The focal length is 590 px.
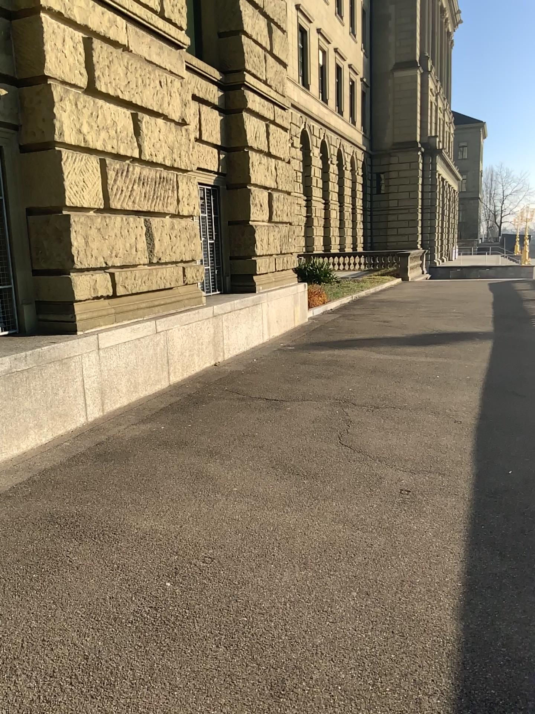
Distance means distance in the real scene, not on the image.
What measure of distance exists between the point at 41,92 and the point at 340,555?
4203 mm

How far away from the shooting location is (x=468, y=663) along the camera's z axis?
2.13m

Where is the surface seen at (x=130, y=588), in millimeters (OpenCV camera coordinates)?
(-586, 1036, 2559)

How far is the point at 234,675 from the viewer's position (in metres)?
2.08

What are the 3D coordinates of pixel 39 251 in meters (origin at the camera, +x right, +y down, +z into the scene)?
(-1.89, -0.81, 4.91)

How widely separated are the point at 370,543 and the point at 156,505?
1225 mm

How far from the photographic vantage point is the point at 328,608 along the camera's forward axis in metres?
2.44

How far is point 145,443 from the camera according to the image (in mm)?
4398

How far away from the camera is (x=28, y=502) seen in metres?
3.41

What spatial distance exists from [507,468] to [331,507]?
4.07ft

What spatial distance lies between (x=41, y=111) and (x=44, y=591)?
378 cm

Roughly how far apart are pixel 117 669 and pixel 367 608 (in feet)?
3.33

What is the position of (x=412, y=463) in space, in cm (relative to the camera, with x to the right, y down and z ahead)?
(99, 77, 400)

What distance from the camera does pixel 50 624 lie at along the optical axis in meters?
2.33

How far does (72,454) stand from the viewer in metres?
4.18

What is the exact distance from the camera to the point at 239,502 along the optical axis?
11.2 feet

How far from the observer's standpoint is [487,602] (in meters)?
2.49

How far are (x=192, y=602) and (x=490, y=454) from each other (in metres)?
2.49
